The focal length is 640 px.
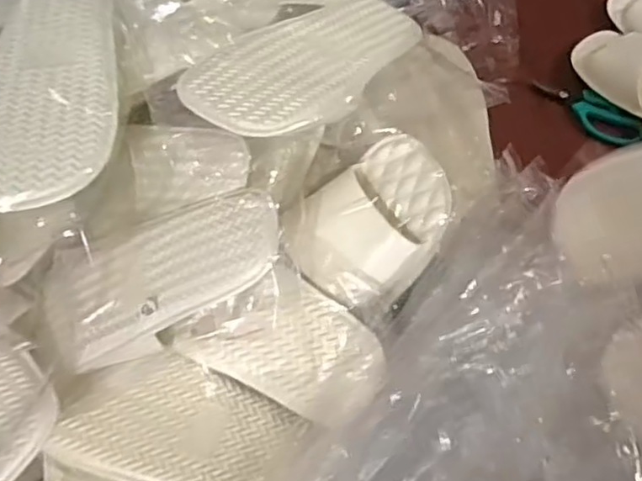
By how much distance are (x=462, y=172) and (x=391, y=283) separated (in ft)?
0.643

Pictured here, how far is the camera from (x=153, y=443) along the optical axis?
0.520 m

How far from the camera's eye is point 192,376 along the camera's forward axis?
0.555 meters

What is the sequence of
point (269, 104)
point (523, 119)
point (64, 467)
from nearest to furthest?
point (269, 104) < point (64, 467) < point (523, 119)

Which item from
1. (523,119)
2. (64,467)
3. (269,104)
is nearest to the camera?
(269,104)

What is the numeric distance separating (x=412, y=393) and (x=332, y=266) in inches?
4.63

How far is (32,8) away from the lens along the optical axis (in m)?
0.547

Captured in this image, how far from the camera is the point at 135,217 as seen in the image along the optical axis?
1.681ft

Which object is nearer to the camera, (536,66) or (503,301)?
(503,301)

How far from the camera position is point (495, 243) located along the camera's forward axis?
50.4 centimetres

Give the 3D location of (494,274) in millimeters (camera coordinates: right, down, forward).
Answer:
(140, 28, 503)

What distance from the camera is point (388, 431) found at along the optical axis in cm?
49.3

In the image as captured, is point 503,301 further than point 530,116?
No

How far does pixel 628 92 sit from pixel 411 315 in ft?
1.207

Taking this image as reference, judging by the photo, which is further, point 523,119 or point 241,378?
point 523,119

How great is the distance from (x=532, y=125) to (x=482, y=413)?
33.5 centimetres

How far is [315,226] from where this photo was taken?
0.533m

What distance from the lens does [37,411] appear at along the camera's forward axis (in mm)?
446

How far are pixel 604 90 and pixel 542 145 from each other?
0.097 meters

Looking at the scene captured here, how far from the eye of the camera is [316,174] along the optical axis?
1.938 ft

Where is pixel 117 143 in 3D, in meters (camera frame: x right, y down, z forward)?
(-0.142, -0.071, 0.485)

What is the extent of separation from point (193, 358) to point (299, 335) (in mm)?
93

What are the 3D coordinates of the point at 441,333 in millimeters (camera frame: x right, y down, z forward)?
(96, 73, 500)
